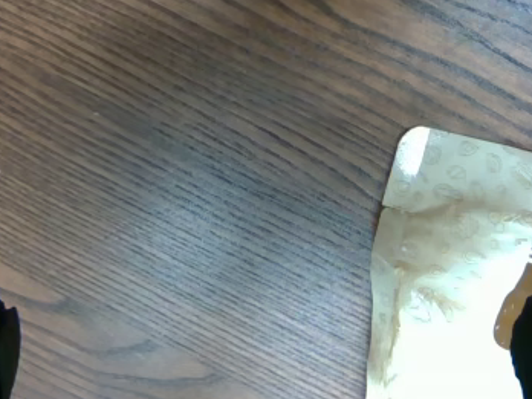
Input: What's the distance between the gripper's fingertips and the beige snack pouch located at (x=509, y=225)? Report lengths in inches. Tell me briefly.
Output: About 4.2 inches.
